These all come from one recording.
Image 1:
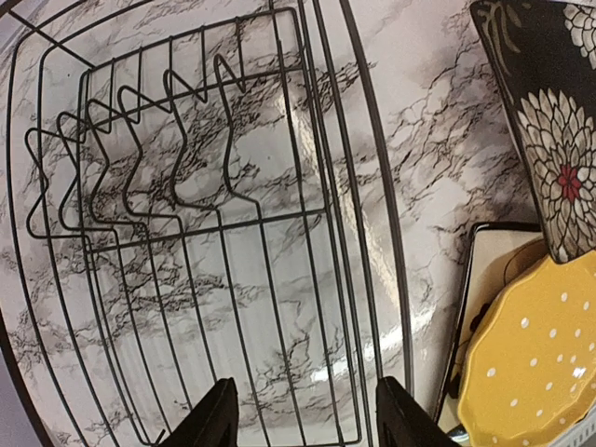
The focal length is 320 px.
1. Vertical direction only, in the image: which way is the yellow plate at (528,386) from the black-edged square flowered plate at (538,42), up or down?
down
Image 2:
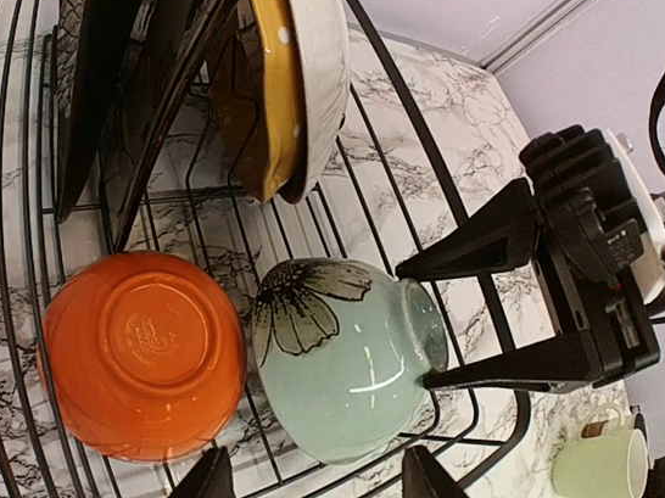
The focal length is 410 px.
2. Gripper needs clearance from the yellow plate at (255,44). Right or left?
right
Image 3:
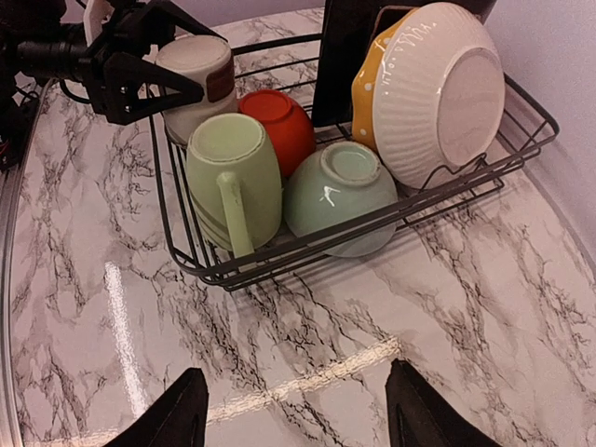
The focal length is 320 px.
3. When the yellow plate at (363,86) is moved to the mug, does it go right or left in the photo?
left
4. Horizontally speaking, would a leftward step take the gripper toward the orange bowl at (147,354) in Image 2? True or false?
true
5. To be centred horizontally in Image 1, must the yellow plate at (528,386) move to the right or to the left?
left
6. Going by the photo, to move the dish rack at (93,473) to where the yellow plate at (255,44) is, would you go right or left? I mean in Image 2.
right
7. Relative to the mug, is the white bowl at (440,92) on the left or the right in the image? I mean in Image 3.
right
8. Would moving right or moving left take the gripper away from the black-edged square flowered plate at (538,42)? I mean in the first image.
left
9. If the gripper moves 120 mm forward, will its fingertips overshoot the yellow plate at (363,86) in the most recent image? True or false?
false
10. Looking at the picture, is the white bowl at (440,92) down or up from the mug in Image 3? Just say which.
up
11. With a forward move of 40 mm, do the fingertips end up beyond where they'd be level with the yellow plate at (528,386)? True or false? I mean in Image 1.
false
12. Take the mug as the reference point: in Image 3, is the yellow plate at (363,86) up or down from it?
up
